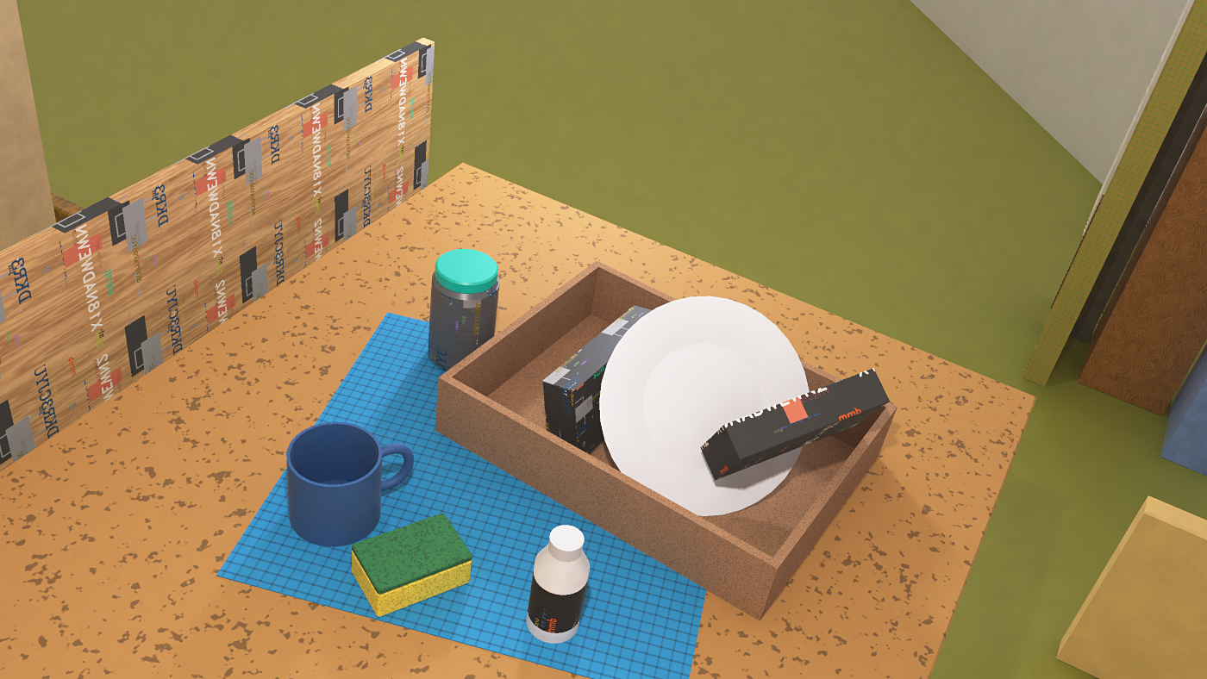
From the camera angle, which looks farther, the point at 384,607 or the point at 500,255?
the point at 500,255

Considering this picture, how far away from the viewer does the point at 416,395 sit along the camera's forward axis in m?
1.296

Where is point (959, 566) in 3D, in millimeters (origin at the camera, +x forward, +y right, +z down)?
(1203, 368, 235)

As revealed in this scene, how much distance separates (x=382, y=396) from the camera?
1.286m

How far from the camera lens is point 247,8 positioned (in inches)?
162.55

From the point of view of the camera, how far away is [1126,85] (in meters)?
3.824

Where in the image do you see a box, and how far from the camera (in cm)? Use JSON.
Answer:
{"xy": [793, 423], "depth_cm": 112.8}

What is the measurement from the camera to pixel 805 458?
4.252 ft

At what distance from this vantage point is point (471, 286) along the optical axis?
4.126ft

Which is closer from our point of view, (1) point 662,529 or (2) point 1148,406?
(1) point 662,529

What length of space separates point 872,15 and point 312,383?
4.151 metres

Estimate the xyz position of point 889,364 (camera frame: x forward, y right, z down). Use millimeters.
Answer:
(1464, 360, 31)

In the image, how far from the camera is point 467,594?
1086 millimetres

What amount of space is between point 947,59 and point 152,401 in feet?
13.298

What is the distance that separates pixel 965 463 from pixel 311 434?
0.730 metres

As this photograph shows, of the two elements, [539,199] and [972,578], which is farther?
[972,578]

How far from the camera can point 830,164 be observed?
379.8cm

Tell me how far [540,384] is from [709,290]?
0.317m

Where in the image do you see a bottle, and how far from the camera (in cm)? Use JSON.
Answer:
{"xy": [558, 587], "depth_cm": 100.9}
